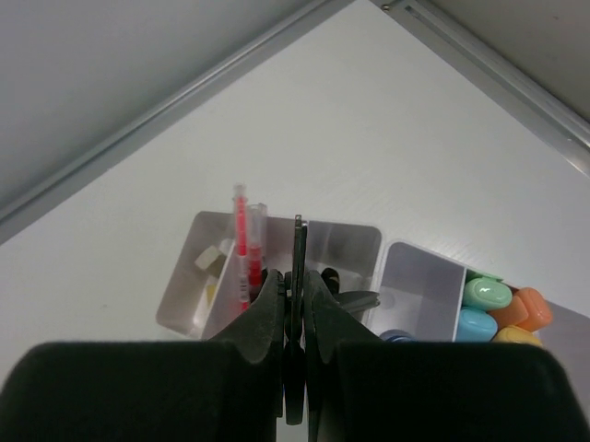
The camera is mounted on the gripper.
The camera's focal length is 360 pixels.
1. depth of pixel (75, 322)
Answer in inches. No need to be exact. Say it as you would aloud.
Thirteen inches
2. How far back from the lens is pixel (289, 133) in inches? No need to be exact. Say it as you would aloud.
Fifteen inches
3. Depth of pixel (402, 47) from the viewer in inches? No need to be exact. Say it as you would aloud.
Sixteen inches
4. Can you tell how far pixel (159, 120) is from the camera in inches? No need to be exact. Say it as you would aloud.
Sixteen inches
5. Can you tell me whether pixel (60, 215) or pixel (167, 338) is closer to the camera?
Pixel (167, 338)
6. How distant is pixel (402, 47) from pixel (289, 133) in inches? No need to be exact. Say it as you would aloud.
Seven inches
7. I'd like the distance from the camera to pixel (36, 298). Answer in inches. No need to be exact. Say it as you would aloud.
Fourteen inches
